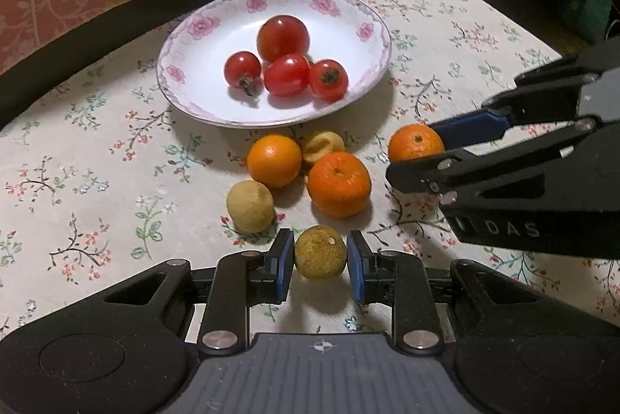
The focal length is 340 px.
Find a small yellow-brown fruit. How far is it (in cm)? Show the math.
Location: (319, 249)
Edge pixels: (320, 225), (320, 280)
Span in pixels = 280 - 225 = 55 px
Actual span ≈ 2.4 cm
Depth = focal length × actual span / span in pixels = 340 × 2.4 / 55 = 14.8 cm
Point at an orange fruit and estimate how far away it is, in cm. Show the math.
Location: (340, 181)
Edge pixels: (324, 155), (354, 214)
Span in pixels = √((354 - 324)² + (214 - 155)²) = 66 px
Actual span ≈ 3.7 cm
Depth = focal length × actual span / span in pixels = 340 × 3.7 / 66 = 19.1 cm
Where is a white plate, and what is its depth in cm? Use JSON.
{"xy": [347, 33], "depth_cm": 28.5}
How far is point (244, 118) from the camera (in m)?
0.234
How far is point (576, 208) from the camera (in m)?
0.070
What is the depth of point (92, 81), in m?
0.277
